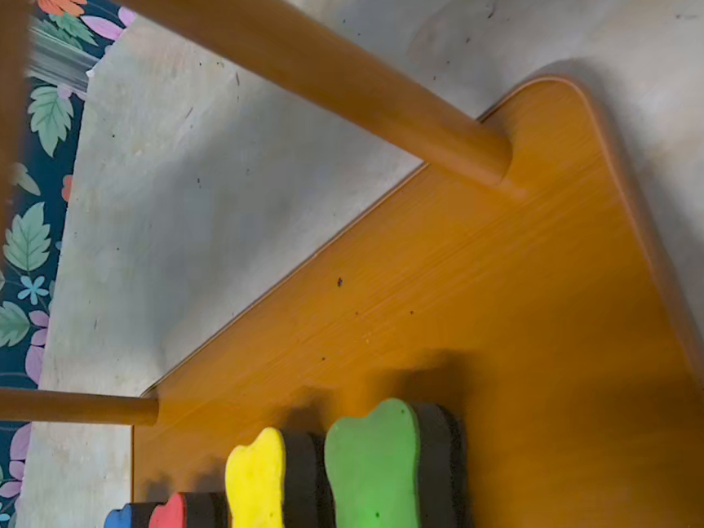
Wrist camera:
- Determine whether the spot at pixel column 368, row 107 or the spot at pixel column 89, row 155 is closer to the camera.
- the spot at pixel column 368, row 107
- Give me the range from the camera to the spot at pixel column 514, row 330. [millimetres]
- roughly 151 mm
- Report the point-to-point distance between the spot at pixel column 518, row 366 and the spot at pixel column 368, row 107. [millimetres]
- roughly 74 mm
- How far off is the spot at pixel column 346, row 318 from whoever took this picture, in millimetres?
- roughly 201 mm
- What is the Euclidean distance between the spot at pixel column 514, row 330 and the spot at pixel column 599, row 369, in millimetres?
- roughly 24 mm
